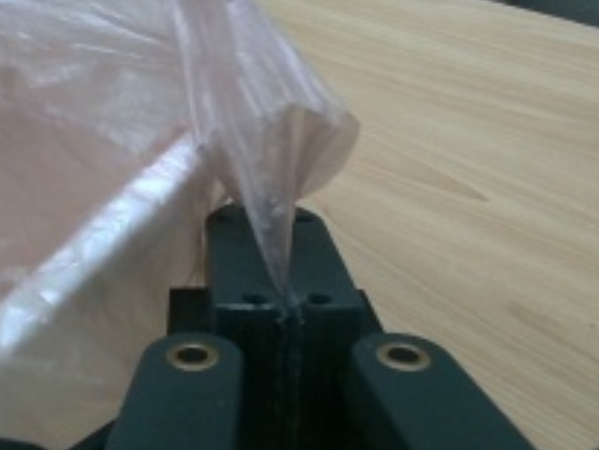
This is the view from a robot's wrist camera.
Depth estimate for the spot at pixel [296, 302], please. Reply in plain English.
In camera coordinates, the spot at pixel [296, 302] has a depth of 0.081 m.
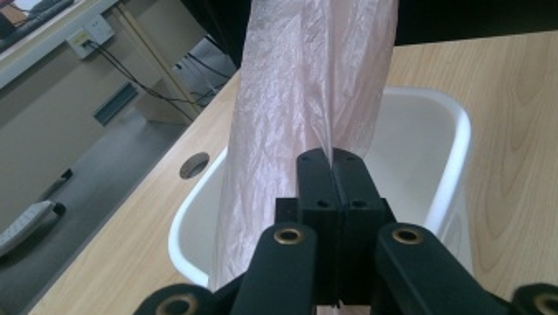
Depth estimate for the spot at pixel [15, 116], please. Reply in plain English.
In camera coordinates, the spot at pixel [15, 116] has a depth of 1.274 m.
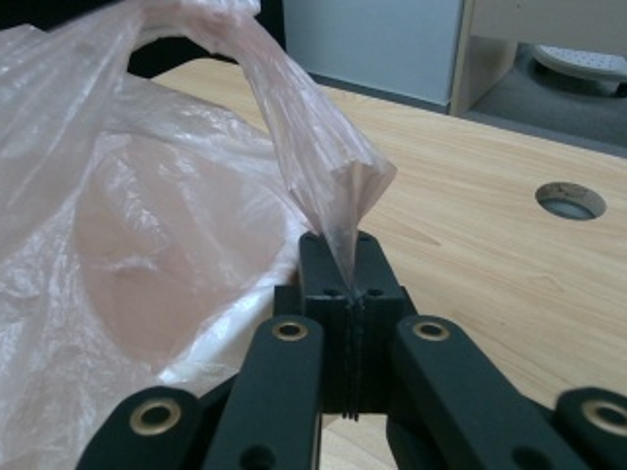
Depth estimate for the spot at pixel [618, 433], please. Reply in plain English.
In camera coordinates, the spot at pixel [618, 433] has a depth of 0.053 m.
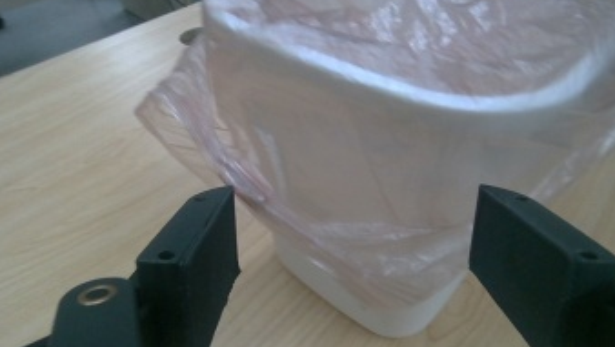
Depth estimate for the spot at pixel [122, 217], please. Reply in plain English.
In camera coordinates, the spot at pixel [122, 217] has a depth of 0.273 m.
